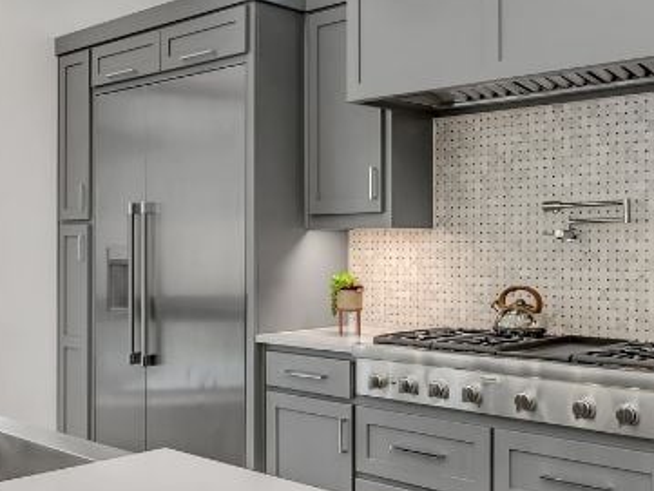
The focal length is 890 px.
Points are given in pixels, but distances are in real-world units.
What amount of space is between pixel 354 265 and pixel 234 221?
25.9 inches

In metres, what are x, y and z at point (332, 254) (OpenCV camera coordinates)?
(0.02, 0.04, 4.05)

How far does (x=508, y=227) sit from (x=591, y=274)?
39 centimetres

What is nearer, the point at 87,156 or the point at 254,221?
the point at 254,221

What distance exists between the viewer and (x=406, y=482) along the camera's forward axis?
314 cm

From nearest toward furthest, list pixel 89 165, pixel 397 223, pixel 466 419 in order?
pixel 466 419, pixel 397 223, pixel 89 165

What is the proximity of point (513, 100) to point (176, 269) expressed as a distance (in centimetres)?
165

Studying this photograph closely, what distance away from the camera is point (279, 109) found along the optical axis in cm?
377

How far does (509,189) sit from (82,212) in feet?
7.33

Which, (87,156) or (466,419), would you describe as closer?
(466,419)

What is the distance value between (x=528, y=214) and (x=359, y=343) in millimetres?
834

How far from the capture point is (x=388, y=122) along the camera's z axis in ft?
11.7

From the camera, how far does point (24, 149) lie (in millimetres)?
4611

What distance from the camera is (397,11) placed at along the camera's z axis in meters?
3.24

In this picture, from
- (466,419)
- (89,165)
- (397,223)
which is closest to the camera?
(466,419)

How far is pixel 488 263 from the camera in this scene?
363 centimetres

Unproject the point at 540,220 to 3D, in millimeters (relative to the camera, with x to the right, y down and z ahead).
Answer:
(821, -97, 3464)

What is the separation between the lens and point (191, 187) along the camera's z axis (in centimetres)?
394

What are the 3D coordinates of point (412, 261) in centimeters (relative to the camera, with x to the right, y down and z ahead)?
(37, 7, 391)

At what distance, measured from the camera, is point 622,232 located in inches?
128

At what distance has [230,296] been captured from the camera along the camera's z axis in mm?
3768

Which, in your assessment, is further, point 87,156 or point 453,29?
point 87,156

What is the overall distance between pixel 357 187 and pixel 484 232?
0.55 m
